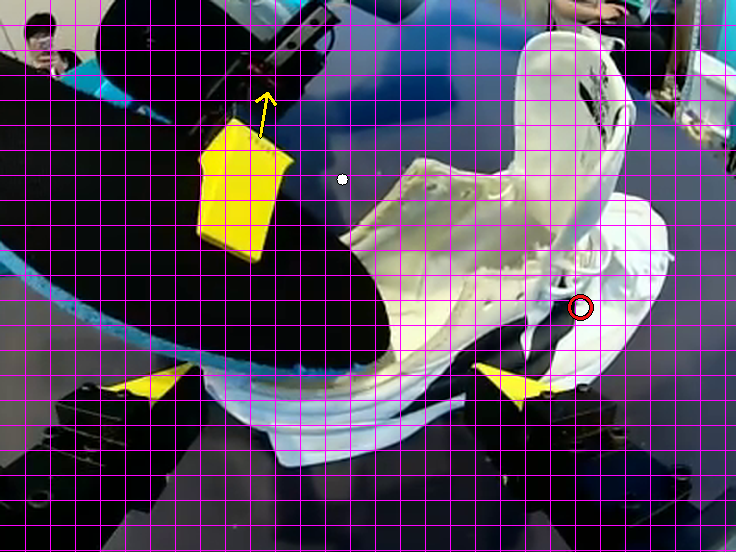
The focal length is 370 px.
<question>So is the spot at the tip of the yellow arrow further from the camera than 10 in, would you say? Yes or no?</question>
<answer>No</answer>
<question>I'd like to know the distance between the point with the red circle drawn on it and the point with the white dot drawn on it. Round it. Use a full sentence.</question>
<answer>The direct distance between the point with the red circle drawn on it and the point with the white dot drawn on it works out to 9 in.</answer>
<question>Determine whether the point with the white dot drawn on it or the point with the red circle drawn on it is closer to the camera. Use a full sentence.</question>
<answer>From the camera's viewpoint, the closer of the point with the white dot drawn on it and the point with the red circle drawn on it is the point with the red circle drawn on it.</answer>
